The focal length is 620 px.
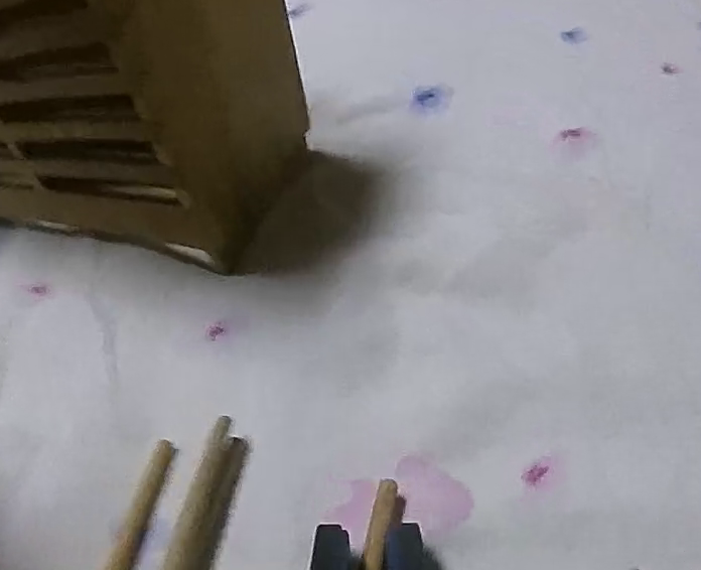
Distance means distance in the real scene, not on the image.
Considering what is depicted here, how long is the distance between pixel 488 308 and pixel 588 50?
5.85 inches

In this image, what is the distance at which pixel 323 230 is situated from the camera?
0.618ft

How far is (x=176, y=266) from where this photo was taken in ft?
0.624

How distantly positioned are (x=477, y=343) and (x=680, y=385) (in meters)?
0.052

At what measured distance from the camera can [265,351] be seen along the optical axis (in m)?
0.162

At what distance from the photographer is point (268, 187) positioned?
198mm

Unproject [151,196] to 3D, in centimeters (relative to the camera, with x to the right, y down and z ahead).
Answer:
(-5.8, -2.7, 17.7)

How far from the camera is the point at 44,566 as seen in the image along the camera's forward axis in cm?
13.0

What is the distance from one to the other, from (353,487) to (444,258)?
71 mm

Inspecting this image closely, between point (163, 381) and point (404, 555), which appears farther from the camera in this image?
point (163, 381)

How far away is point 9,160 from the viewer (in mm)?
191

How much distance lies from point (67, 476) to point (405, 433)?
8.9 centimetres

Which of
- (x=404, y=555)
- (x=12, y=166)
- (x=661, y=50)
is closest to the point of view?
(x=404, y=555)

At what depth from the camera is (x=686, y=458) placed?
0.120 meters

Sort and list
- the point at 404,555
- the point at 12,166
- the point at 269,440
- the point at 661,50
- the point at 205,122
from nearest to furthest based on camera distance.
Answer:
1. the point at 404,555
2. the point at 269,440
3. the point at 205,122
4. the point at 12,166
5. the point at 661,50

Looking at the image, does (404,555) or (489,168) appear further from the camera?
(489,168)

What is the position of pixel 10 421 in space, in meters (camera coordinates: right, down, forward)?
(-0.102, 0.038, 0.163)

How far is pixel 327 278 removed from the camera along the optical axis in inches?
6.88

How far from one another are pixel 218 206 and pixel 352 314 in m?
0.051

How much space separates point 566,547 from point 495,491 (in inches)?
0.78

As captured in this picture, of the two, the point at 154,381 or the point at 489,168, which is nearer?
the point at 154,381

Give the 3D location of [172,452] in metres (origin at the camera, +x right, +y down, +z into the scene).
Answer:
(-0.044, 0.041, 0.146)

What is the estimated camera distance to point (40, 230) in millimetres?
223
